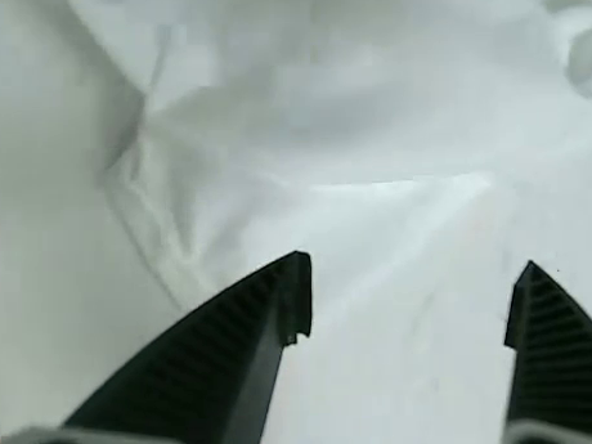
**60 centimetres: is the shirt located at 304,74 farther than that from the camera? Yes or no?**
no

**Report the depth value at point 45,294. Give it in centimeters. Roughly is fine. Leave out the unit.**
26

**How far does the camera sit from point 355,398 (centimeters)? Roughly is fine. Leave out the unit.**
27

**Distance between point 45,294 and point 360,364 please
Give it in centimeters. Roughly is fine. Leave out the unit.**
14

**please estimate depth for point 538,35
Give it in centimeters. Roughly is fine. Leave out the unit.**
24

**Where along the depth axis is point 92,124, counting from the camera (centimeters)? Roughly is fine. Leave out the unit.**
25

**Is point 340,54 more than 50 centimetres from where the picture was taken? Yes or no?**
no

